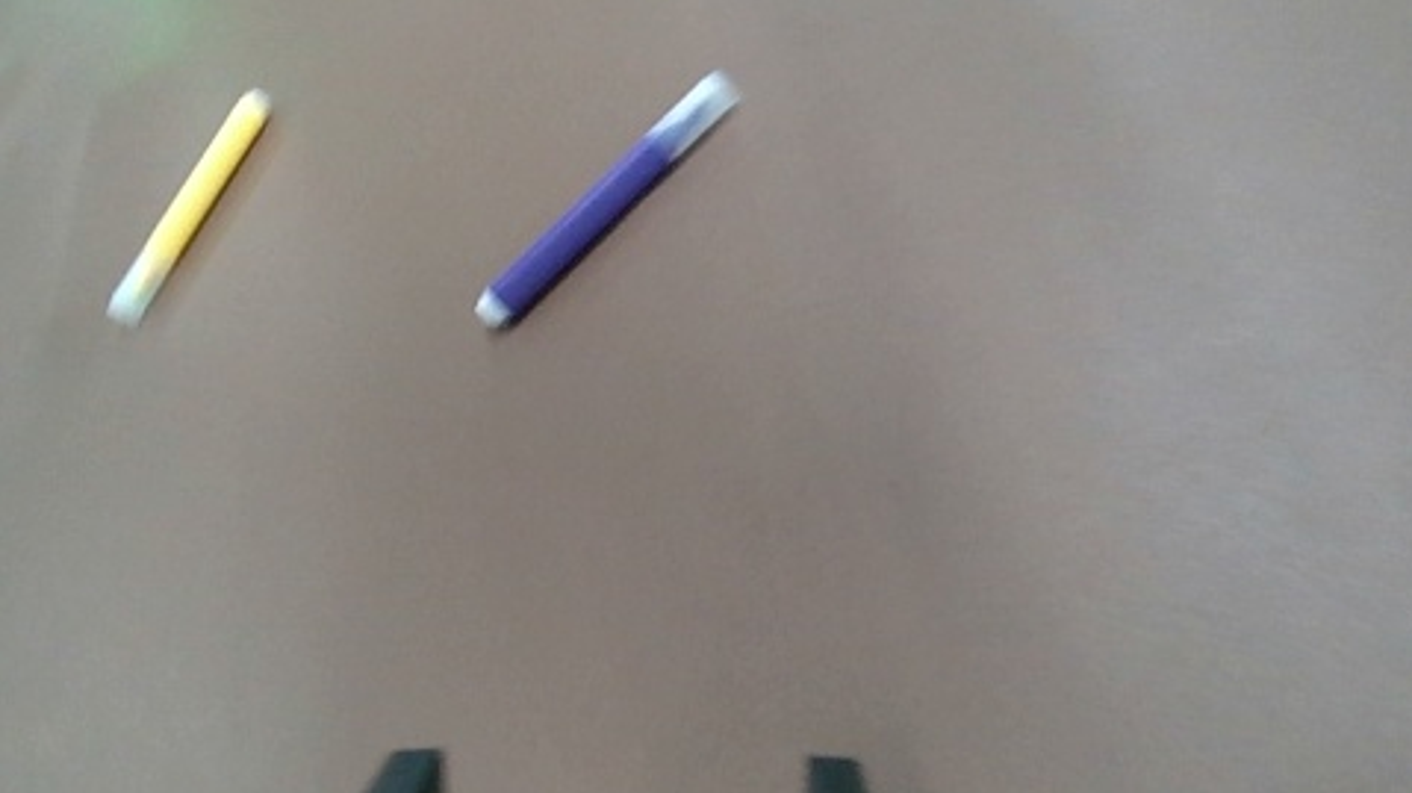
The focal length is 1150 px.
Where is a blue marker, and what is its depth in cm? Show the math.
Position in the image: (670, 140)
Opposite edges: (483, 321), (729, 84)
Span in the image = √((729 − 483)² + (321 − 84)²) = 342 px
True span ≈ 13.6 cm
Depth = focal length × true span / span in the image = 1150 × 13.6 / 342 = 45.7 cm
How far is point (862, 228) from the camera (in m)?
0.398
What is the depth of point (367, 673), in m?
0.399
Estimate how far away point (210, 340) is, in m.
0.525
